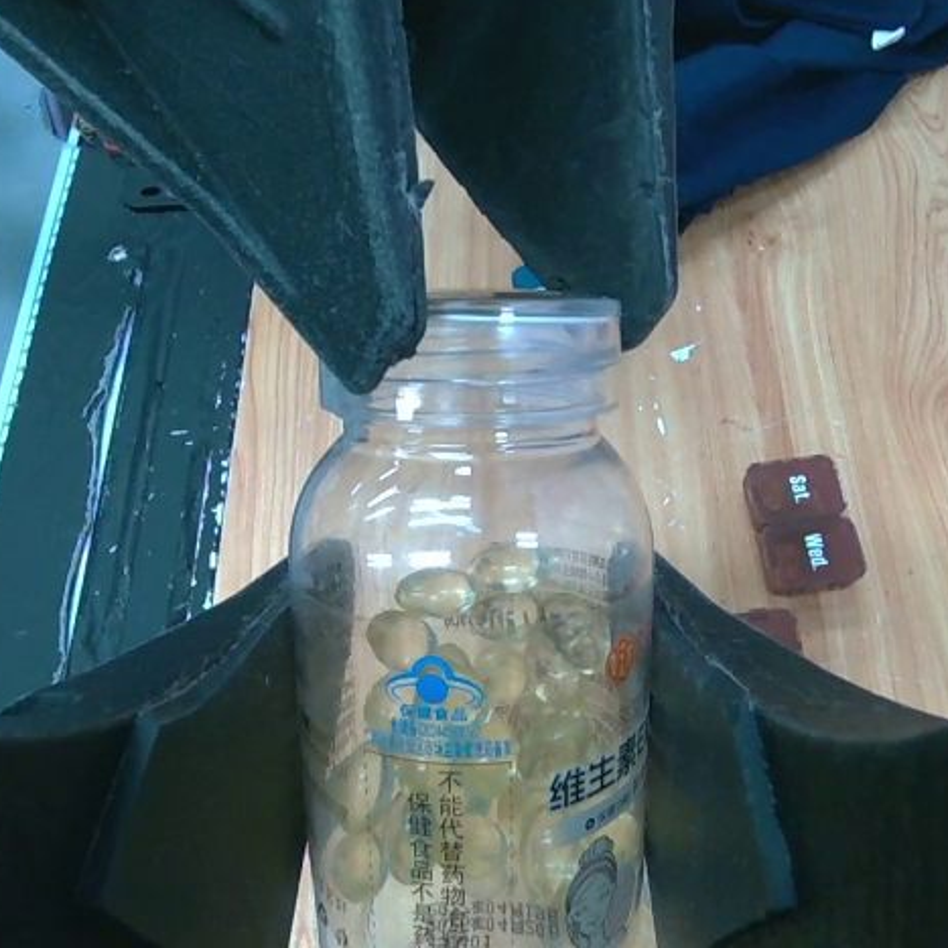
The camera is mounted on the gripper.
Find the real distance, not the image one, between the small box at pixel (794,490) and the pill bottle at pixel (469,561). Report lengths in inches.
I'd say 11.0 in.
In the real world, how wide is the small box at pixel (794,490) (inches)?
Just about 1.1 in.
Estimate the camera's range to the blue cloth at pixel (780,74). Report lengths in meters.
Close to 0.396 m.
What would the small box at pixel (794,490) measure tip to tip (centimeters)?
Roughly 4.1 cm.
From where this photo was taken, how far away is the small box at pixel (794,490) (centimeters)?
Close to 34.1 cm.
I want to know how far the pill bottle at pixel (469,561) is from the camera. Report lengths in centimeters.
Roughly 9.1 cm from the viewpoint.
